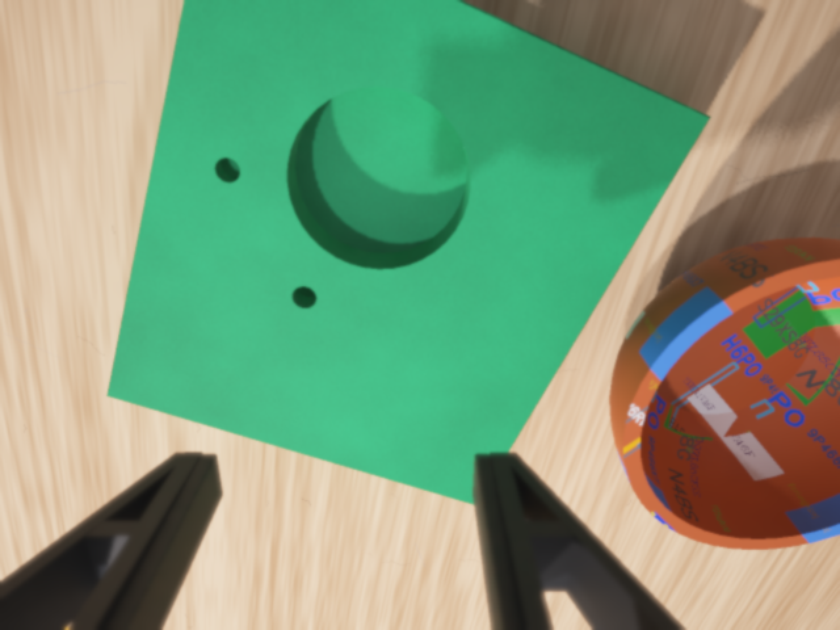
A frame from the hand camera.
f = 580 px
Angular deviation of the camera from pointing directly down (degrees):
27
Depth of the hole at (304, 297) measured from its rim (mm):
8
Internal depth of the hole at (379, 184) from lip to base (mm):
13
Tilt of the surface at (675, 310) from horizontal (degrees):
85
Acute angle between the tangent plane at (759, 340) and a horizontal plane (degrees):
0
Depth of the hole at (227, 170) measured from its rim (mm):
6
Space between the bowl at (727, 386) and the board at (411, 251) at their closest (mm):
11
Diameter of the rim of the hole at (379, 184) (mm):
48
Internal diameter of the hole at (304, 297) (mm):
7
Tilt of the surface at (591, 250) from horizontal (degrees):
0
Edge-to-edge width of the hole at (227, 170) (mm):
6
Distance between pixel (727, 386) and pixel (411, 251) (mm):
116
